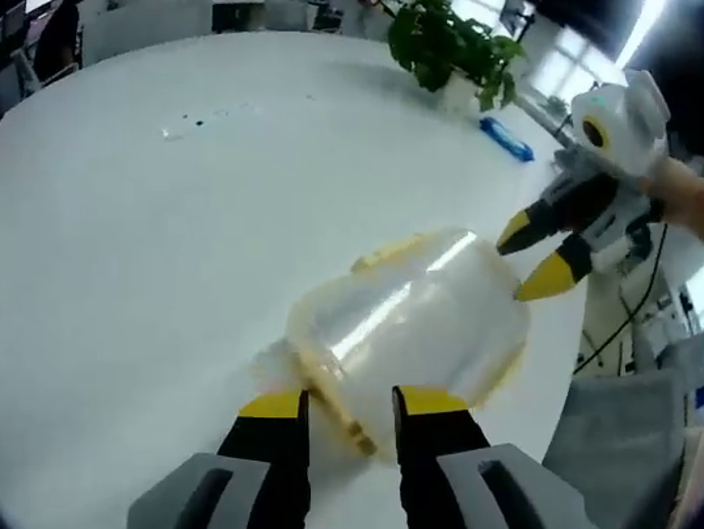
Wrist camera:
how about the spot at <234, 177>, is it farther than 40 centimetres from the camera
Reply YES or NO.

NO

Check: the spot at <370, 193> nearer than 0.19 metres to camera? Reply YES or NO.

NO

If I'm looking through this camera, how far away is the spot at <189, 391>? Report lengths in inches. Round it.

Roughly 6 inches

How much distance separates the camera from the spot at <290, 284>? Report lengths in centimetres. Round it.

Roughly 22 centimetres

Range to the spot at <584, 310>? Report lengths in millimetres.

Roughly 360 millimetres

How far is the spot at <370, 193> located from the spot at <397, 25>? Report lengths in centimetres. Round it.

Roughly 50 centimetres

